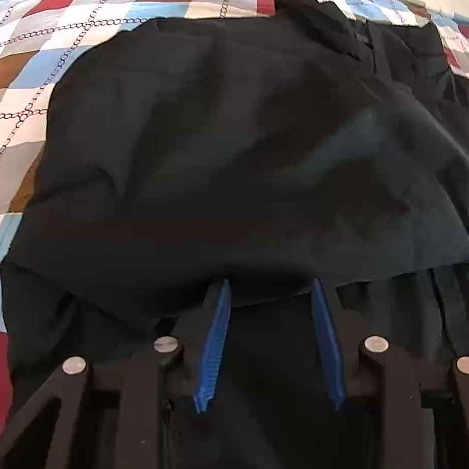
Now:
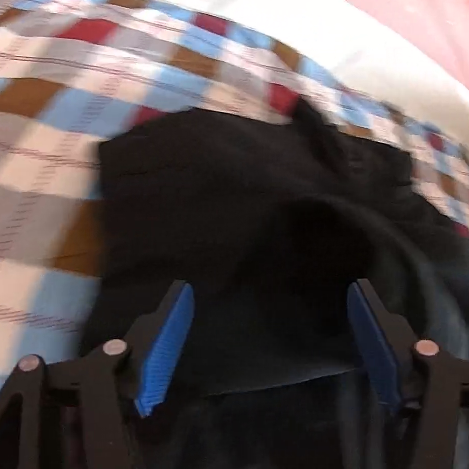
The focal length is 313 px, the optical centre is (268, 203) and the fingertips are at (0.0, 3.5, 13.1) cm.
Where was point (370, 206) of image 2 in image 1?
[389, 83]
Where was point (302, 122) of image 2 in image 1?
[290, 8]
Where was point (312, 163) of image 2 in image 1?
[307, 45]
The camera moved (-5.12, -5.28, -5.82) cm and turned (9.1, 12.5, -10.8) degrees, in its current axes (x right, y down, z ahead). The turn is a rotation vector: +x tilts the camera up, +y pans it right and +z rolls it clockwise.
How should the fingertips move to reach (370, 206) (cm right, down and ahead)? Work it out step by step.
In image 1: (389, 83)
Lens distortion: too large to triangulate
Depth by eye ≈ 35.5 cm
Right of the camera ≈ 12.0 cm
Down from the camera ≈ 0.3 cm
From the fingertips = (right, down, depth) - fingertips = (12.0, 0.3, 35.5) - (0.0, 3.5, 13.1) = (12.0, -3.2, 22.4) cm
Between the fingers? no
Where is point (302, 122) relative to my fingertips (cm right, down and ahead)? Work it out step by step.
In image 1: (290, 8)
Lens distortion: too large to triangulate
Depth by eye ≈ 36.1 cm
Right of the camera ≈ 4.0 cm
Down from the camera ≈ -9.6 cm
From the fingertips = (right, down, depth) - fingertips = (4.0, -9.6, 36.1) - (0.0, 3.5, 13.1) = (4.0, -13.1, 23.0) cm
Between the fingers? no
